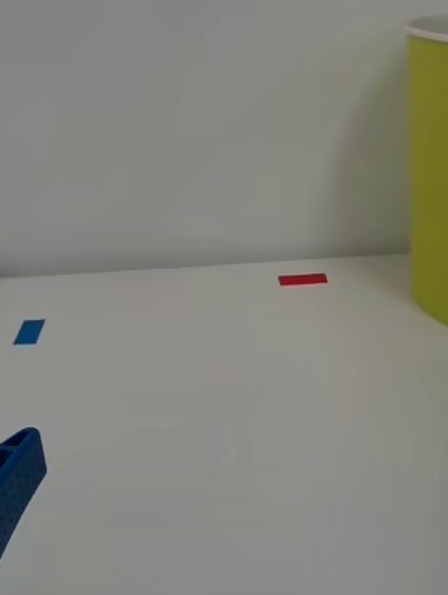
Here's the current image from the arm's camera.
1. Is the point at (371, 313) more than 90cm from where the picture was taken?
No.
